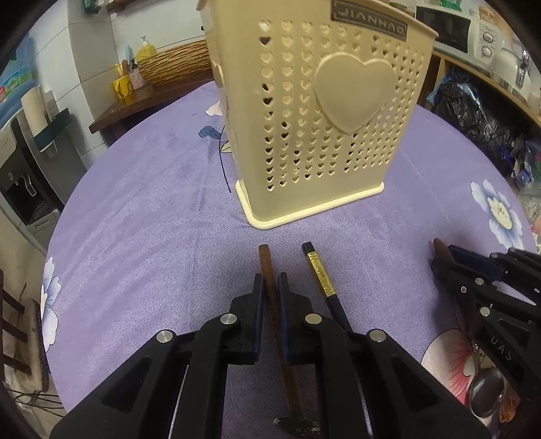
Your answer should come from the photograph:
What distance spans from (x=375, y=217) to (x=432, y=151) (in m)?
0.20

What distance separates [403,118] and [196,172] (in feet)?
0.62

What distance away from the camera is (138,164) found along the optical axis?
0.715 feet

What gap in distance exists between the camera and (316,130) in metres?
0.10

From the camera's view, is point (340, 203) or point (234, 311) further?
point (340, 203)

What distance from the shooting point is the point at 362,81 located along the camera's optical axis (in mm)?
80

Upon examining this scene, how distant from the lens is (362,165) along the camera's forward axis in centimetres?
14.1

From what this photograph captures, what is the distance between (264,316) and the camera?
0.11m

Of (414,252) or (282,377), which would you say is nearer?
(282,377)

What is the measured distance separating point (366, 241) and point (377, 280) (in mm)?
31

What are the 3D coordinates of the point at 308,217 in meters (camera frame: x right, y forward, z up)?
(0.029, 0.159, 0.007)

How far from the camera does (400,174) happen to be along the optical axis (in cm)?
19.1

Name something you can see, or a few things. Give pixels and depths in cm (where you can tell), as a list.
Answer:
- cream plastic utensil holder (318, 111): 9.1 cm
- purple flowered tablecloth (152, 209): 16.9 cm
- wooden shelf (494, 85)
- water dispenser (24, 176)
- gold band (320, 274)
- brown wooden-handled utensil (267, 267): 13.3 cm

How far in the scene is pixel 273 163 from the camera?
0.365 feet

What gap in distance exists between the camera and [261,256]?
13.8cm

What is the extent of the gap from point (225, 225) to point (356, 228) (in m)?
0.10

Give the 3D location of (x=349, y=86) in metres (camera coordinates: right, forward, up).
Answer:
(0.039, 0.081, 0.070)
